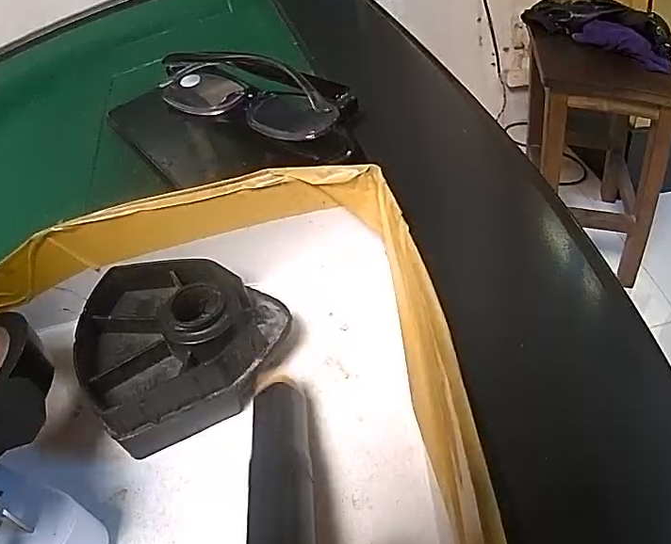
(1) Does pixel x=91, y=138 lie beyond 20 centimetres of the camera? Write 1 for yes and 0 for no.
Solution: 1
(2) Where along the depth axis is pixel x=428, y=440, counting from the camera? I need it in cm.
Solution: 14.9 centimetres
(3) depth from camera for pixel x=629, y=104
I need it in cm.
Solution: 89.7 centimetres
